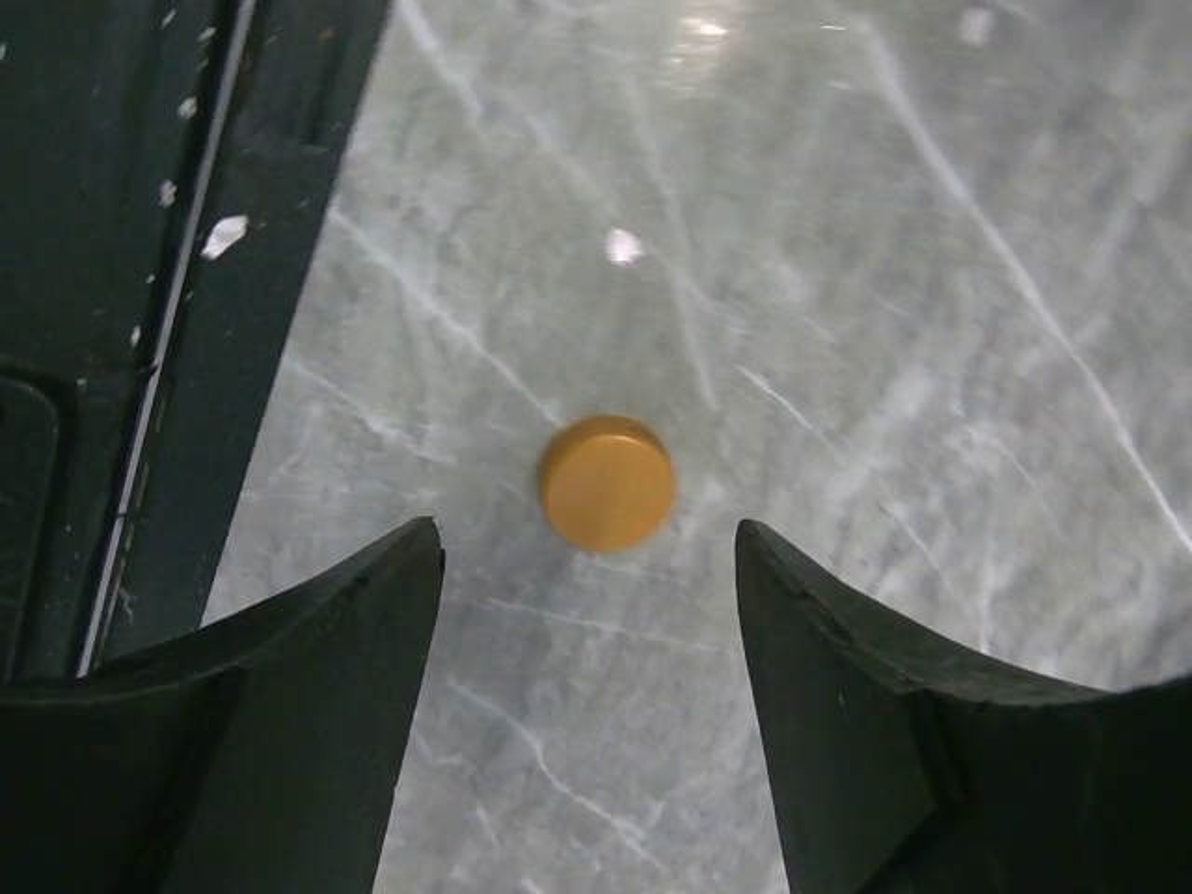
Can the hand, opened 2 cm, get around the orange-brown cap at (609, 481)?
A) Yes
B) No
B)
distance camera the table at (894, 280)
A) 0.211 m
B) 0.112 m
A)
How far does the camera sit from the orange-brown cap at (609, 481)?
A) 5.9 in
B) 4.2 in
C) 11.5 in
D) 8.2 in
D)
